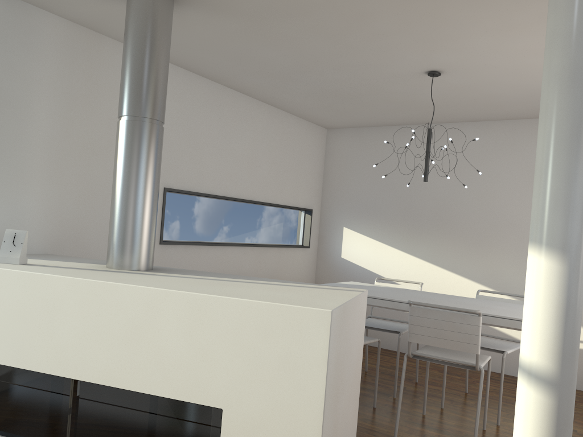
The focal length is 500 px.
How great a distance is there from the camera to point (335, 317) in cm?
169

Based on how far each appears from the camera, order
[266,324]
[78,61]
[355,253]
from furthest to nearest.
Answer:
[355,253] → [78,61] → [266,324]

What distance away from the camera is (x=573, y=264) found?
136 cm

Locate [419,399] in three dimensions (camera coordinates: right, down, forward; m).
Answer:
(0.88, 1.15, 3.46)

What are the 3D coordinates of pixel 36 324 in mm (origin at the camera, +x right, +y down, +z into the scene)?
(-1009, 368, 2000)

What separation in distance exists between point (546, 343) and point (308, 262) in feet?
13.0

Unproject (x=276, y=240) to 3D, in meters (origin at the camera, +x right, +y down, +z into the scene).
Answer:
(-0.15, 0.09, 4.94)

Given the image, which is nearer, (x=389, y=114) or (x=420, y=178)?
(x=389, y=114)

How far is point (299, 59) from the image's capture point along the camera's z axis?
3271 mm

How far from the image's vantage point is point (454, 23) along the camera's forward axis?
2.54 metres

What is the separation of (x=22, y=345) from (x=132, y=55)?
137 centimetres

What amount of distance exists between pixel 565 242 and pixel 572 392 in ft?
1.35

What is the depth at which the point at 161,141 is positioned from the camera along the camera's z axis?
8.06 ft

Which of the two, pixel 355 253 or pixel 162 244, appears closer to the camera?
pixel 162 244

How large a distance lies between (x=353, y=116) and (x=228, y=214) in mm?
1529

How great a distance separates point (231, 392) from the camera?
5.72 feet

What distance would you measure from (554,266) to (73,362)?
1.70m

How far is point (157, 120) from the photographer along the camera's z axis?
2.42 metres

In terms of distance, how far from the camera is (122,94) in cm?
239

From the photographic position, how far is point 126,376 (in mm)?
1871

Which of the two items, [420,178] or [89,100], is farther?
[420,178]

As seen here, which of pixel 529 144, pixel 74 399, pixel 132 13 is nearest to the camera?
pixel 74 399

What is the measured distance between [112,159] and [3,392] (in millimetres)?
1614
